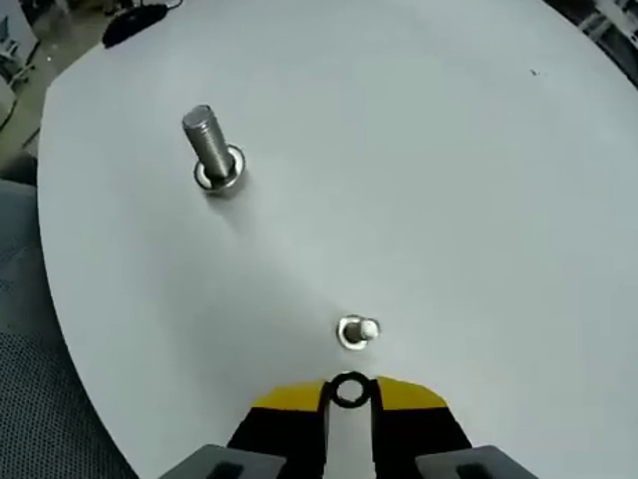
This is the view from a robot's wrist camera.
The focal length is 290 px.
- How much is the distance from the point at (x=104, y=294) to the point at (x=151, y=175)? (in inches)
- 3.9 inches
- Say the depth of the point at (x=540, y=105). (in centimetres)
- 24.6 centimetres
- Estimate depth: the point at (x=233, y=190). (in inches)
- 7.7 inches
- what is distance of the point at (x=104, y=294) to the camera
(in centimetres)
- 17.0 centimetres
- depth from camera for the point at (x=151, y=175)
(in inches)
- 8.0 inches
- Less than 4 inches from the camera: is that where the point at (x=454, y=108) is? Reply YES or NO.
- NO
